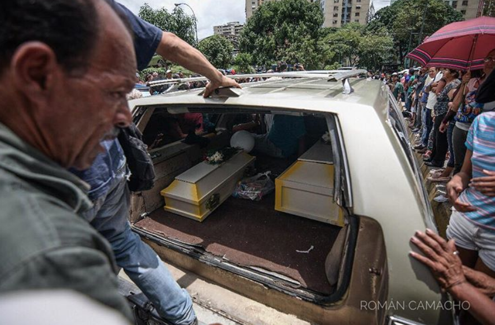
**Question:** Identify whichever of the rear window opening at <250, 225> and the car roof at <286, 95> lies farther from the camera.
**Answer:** the rear window opening

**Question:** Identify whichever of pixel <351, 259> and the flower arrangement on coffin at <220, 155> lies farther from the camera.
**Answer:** the flower arrangement on coffin at <220, 155>

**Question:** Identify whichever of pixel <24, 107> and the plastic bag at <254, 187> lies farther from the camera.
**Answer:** the plastic bag at <254, 187>

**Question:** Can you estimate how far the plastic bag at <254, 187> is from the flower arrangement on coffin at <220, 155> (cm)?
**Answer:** 34.0 cm

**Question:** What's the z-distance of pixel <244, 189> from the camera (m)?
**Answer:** 2.228 m

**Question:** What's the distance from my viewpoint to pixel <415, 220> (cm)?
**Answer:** 101.6 cm

